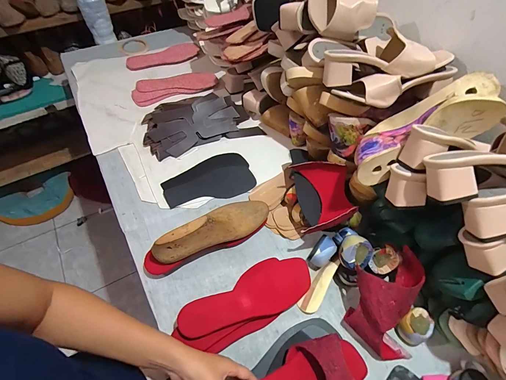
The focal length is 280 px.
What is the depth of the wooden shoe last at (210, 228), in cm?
54.2
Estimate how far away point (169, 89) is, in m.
0.86
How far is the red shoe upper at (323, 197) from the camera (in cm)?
57.6
